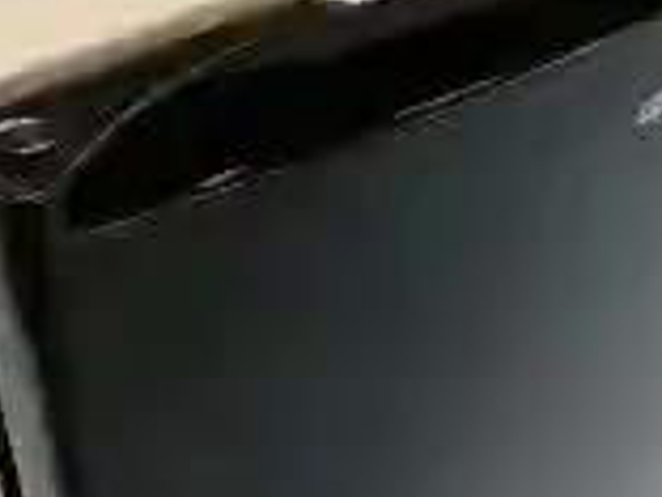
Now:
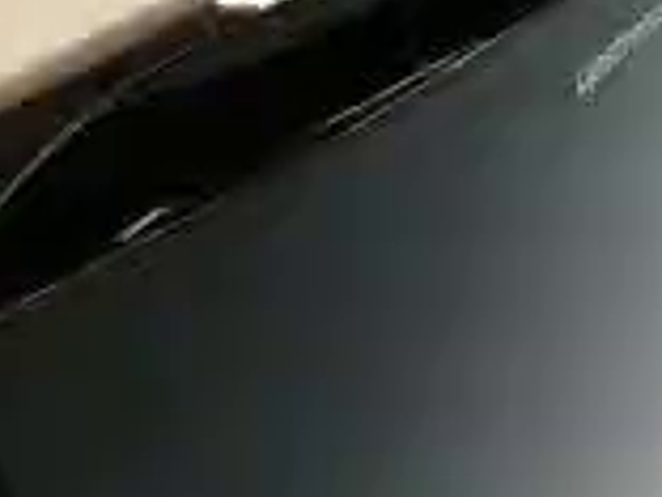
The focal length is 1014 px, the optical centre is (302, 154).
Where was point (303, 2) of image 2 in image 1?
[396, 1]
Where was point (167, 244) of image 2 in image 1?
[236, 197]
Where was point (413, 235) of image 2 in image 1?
[467, 231]
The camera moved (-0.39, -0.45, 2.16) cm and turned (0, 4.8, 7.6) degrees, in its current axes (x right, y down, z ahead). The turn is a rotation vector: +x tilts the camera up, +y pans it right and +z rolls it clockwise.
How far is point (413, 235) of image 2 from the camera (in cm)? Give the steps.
In image 1: (467, 231)
Lens distortion: small
With the camera's turn undone = (467, 231) rotated by (0, -4.8, -7.6) degrees = (390, 214)
Parallax in x = 390 - 413 = -23 px
Pixels from centre = 390 - 302 = 88 px
Depth = (focal length · move right - pixels from centre · move ahead) / parallax = (1014 · (-0.39) - 88 · 2.16) / (-23) = (-395.46 - 190.08) / (-23) = -585.54 / (-23) = 25.5 cm
